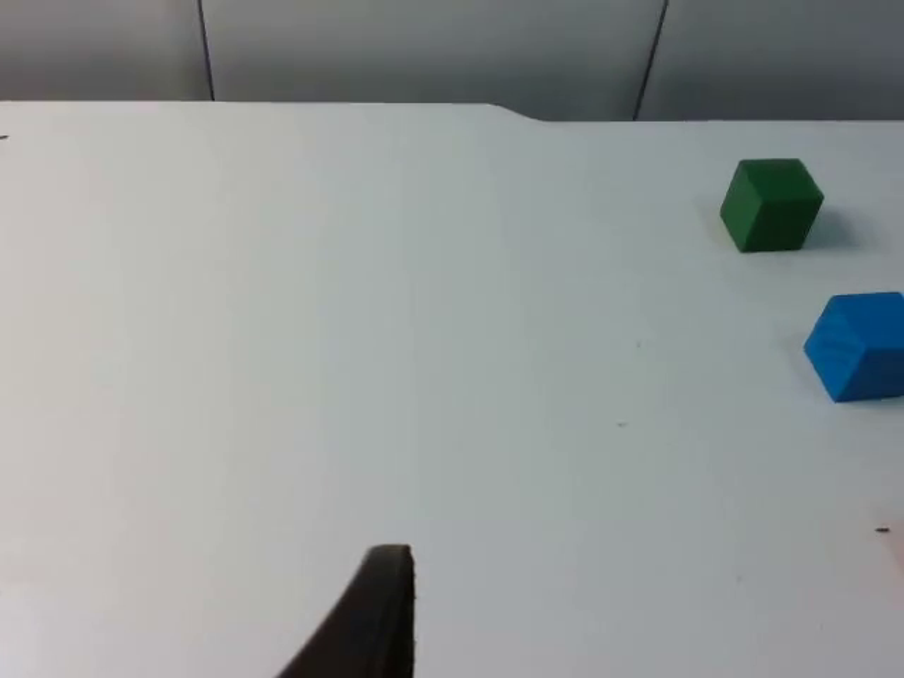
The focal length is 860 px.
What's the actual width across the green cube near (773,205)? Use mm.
75
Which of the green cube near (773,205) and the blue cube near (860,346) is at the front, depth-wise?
blue cube
